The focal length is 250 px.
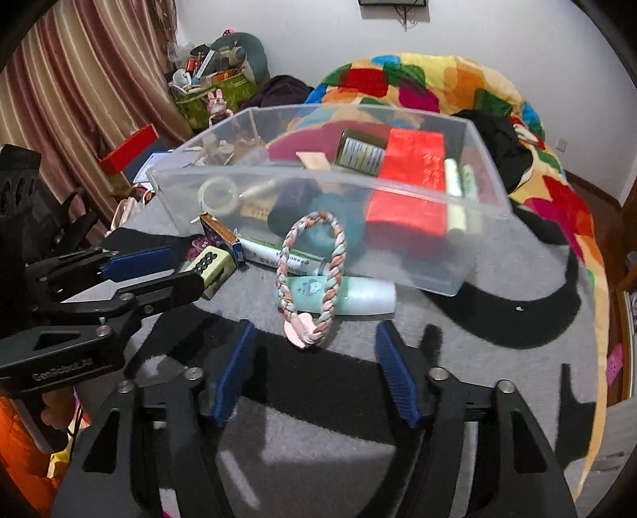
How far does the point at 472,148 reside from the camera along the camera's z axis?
0.482 feet

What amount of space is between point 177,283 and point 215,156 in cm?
17.2

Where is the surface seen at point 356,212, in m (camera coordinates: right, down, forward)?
(0.022, -0.026, 0.122)

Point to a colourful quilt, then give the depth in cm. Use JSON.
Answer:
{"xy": [438, 83], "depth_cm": 53.3}

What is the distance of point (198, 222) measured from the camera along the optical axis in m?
0.199

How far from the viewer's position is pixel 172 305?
115 millimetres

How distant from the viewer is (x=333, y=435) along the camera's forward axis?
0.319 feet

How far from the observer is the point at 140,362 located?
0.432 feet

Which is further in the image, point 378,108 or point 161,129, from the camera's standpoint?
point 161,129

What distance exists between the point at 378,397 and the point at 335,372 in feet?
0.088

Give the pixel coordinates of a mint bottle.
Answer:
[342, 295]

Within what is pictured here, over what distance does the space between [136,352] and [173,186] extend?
13.1 centimetres

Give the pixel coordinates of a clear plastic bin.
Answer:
(458, 191)

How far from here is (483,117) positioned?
1.486 feet

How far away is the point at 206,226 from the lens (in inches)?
7.03

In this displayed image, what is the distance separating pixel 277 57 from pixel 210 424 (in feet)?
6.485

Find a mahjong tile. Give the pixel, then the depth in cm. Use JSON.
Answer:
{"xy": [211, 264], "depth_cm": 16.3}

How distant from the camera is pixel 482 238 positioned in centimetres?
9.8

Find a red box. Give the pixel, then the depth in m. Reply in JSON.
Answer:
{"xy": [414, 159], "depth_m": 0.180}

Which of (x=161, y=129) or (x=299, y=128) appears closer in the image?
(x=299, y=128)

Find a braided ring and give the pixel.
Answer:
[311,279]

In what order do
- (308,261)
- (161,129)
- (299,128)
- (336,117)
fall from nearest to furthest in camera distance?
1. (308,261)
2. (336,117)
3. (299,128)
4. (161,129)

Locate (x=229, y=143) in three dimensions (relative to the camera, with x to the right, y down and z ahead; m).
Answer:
(-0.095, -0.138, 0.245)
